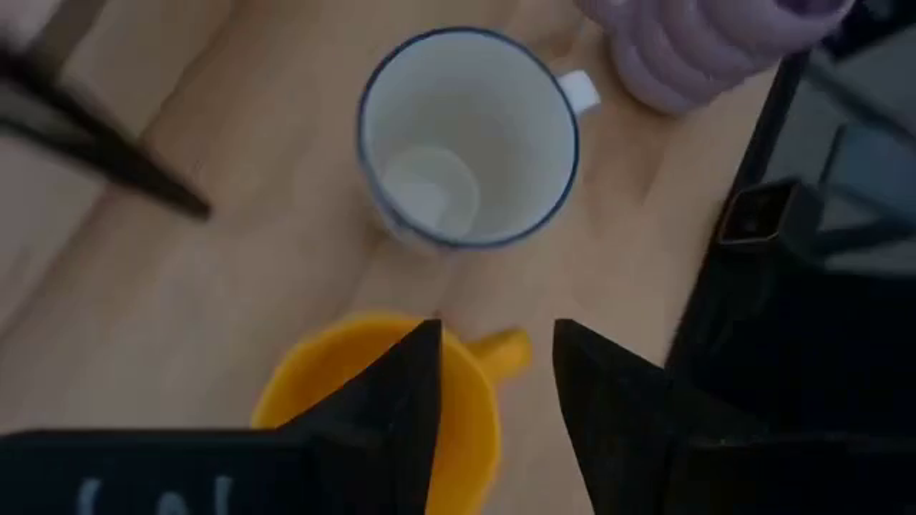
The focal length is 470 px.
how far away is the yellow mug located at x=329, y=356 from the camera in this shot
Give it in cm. 17.6 cm
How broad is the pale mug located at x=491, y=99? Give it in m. 0.084 m
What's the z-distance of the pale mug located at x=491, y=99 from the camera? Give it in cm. 19.6 cm
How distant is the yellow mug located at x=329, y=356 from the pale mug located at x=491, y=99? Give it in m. 0.124 m
